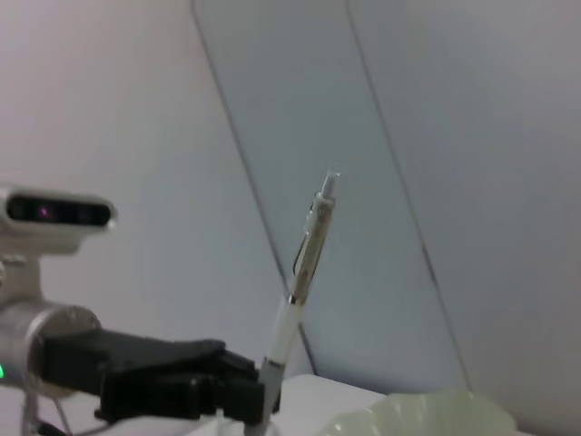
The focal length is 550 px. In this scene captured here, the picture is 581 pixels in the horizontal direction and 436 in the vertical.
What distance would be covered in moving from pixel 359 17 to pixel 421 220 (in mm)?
238

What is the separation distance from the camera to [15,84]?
31.44 inches

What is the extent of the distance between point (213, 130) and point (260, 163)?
0.102m

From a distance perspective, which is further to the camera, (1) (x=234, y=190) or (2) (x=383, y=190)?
(1) (x=234, y=190)

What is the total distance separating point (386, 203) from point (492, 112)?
200 millimetres

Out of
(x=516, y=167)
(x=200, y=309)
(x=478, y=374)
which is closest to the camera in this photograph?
(x=516, y=167)

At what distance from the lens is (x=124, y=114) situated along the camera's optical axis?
2.873 feet

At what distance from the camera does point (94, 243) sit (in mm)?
836

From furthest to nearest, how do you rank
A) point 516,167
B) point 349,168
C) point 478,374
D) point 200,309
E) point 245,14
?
point 200,309, point 245,14, point 349,168, point 478,374, point 516,167

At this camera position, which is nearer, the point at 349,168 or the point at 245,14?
the point at 349,168

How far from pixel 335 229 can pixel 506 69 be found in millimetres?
366

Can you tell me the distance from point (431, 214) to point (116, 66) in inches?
22.02

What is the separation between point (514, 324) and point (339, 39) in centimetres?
37.7

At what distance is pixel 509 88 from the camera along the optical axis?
19.12 inches

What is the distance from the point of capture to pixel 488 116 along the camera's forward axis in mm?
512

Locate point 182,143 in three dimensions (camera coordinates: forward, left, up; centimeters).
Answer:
(92.1, 19.0, 12.7)

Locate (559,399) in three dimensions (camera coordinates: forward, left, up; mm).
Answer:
(548, -260, -178)

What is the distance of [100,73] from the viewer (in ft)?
2.830

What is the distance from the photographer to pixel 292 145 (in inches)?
32.33

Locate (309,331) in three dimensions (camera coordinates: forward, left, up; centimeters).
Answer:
(97.7, -2.2, -19.9)

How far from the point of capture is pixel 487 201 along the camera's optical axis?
0.546m

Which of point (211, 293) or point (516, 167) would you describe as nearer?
point (516, 167)

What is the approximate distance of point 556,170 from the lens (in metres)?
0.473
